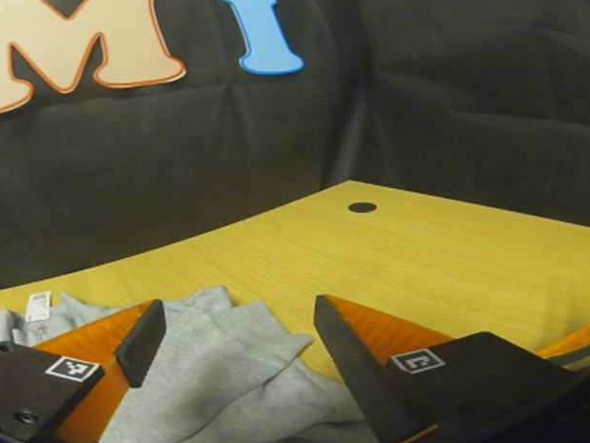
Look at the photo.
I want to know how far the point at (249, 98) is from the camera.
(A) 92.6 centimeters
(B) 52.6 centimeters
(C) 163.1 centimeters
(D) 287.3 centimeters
B
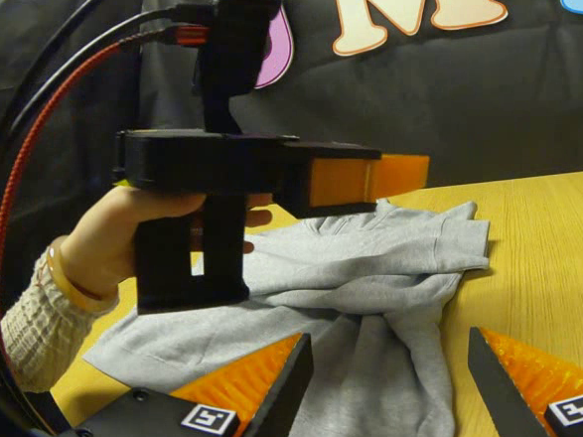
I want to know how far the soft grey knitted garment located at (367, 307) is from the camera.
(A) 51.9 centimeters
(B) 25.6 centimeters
B
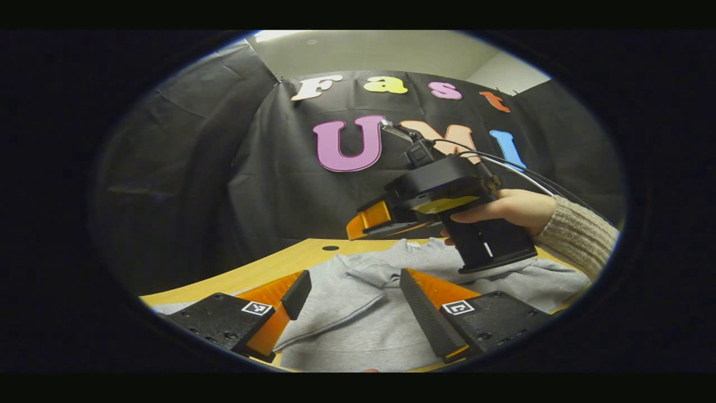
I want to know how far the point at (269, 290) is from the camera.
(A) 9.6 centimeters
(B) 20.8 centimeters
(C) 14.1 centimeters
A
